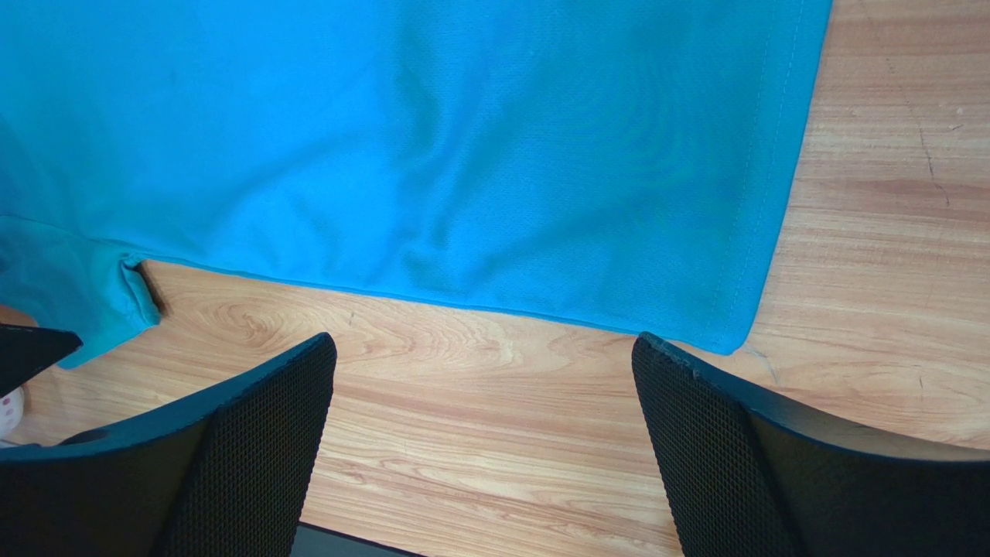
Query: How far would my fingertips travel in a straight line to get to the hem near column 780, row 155 in inches? Just the number.
Result: 5.3
